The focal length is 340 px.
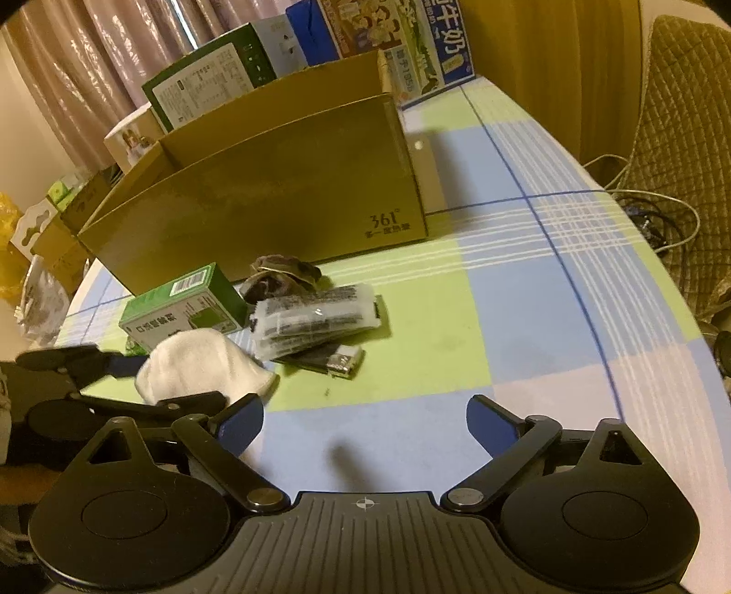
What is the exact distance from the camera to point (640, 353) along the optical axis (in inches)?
6.49

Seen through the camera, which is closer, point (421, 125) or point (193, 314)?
point (193, 314)

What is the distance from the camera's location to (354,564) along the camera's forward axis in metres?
0.041

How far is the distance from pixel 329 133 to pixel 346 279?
4.69 inches

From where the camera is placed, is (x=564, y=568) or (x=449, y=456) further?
(x=449, y=456)

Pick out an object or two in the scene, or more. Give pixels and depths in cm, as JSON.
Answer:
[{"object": "cardboard box", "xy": [273, 196], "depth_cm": 24.1}, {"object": "cloth", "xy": [200, 360], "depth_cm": 22.2}, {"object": "blue milk carton", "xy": [411, 36], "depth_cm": 39.6}, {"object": "green box", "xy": [205, 82], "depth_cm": 36.3}]

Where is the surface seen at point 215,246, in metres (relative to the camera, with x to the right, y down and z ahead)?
(-0.133, -0.062, 0.280)

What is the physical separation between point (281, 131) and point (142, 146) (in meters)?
0.460

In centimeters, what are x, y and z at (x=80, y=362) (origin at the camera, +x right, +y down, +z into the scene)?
(-20.4, 3.3, 17.9)

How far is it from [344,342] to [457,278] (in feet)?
0.314

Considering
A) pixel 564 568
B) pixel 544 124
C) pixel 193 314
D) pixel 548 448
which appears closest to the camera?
pixel 564 568

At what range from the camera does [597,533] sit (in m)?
0.039

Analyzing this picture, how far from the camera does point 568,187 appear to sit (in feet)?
0.897

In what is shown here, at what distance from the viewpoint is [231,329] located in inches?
10.98

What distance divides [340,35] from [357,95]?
0.370ft

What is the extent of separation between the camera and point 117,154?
456 millimetres

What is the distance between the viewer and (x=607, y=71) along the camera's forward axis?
48.0cm

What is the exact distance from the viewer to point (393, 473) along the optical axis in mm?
176
